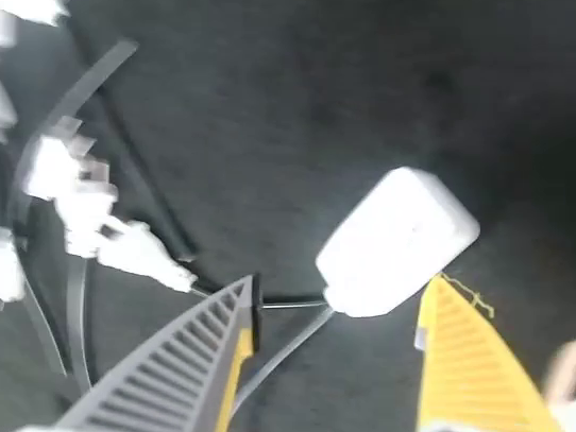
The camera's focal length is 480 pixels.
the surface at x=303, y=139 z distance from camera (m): 0.190
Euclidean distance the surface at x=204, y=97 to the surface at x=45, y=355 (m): 0.181
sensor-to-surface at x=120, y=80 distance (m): 0.222
